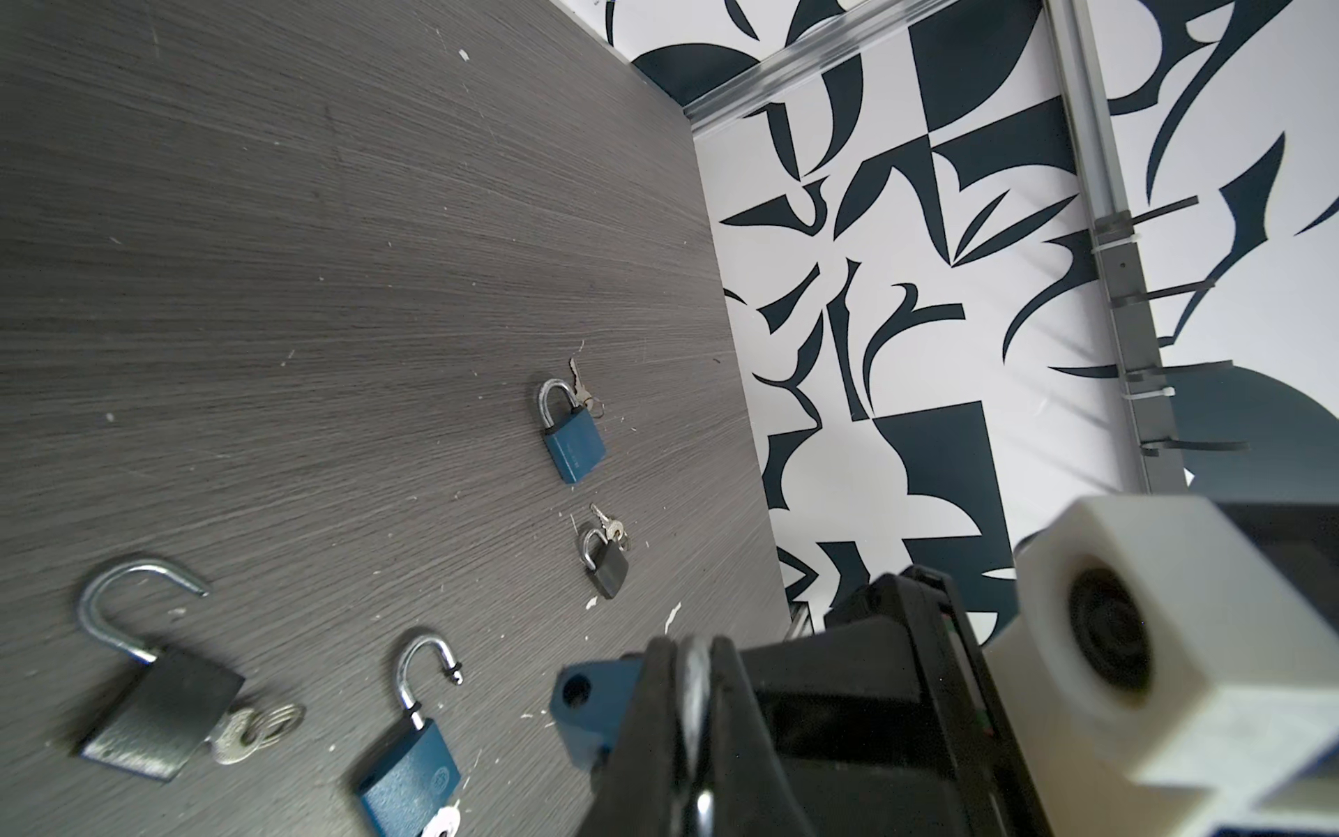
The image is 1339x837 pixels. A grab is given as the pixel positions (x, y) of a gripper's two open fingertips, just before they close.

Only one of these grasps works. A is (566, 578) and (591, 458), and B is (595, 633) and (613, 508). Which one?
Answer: B

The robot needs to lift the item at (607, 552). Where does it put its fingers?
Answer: [[580, 601], [623, 526]]

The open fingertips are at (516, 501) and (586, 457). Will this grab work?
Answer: No

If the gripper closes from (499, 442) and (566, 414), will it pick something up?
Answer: No

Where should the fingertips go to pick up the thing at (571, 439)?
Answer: [[527, 467], [596, 402]]

